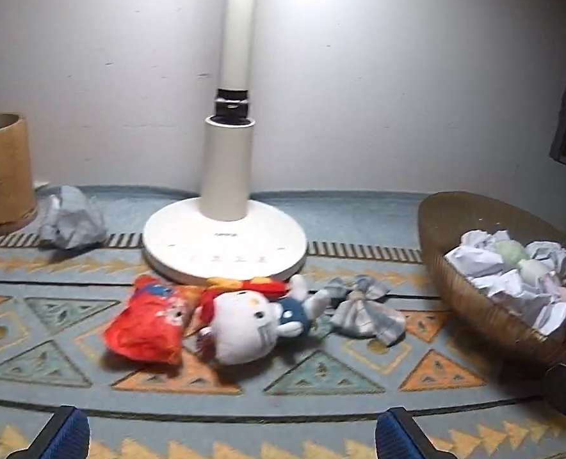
farther target (the striped fabric bow at <364, 307>, the red snack packet at <146, 326>) - the striped fabric bow
nearer item, the crumpled paper ball at <72, 217> vs the white plush cat at <251, 323> - the white plush cat
nearest pick (the spot at pixel <271, 163>, the woven basket at <489, 316>) - the woven basket at <489, 316>
depth of the white desk lamp at <226, 240> - 14 inches
lens-to-spot at pixel <269, 32> distance - 15 inches
